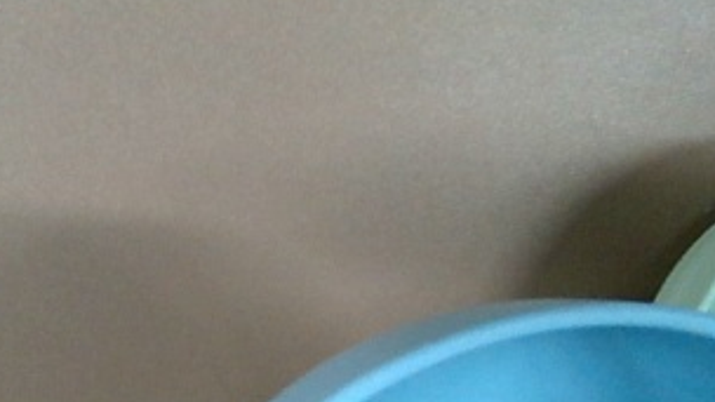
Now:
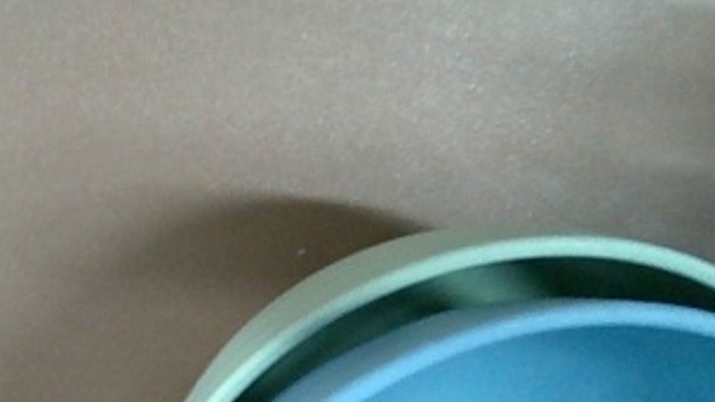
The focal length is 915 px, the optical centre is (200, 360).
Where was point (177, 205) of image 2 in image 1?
[628, 174]
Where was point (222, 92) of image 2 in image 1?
[665, 93]
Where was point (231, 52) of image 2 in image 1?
[674, 65]
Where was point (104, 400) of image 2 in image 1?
hidden
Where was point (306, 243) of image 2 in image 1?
out of view
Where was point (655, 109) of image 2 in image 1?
out of view
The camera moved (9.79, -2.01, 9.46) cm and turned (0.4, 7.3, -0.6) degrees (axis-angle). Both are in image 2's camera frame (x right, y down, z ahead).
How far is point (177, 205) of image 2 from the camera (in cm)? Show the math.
Match in image 1: (628, 174)
Lens distortion: small
Without the rotation = (628, 174) rotated by (-0.4, -7.3, 0.6) degrees = (495, 193)
Disparity in x = 495 - 177 = 318 px
Pixels from centre = 495 - 200 = 295 px
Depth = (focal length * move right - pixels from centre * move ahead) / disparity = (915 * 9.79 - 295 * 9.46) / 318 = (8957.85 - 2790.7) / 318 = 6167.15 / 318 = 19.4 cm
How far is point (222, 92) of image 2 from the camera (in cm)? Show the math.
Match in image 1: (665, 93)
Lens distortion: small
Without the rotation = (665, 93) rotated by (-0.4, -7.3, 0.6) degrees = (528, 118)
Disparity in x = 528 - 222 = 306 px
Pixels from centre = 528 - 200 = 328 px
Depth = (focal length * move right - pixels from centre * move ahead) / disparity = (915 * 9.79 - 328 * 9.46) / 306 = (8957.85 - 3102.88) / 306 = 5854.97 / 306 = 19.1 cm
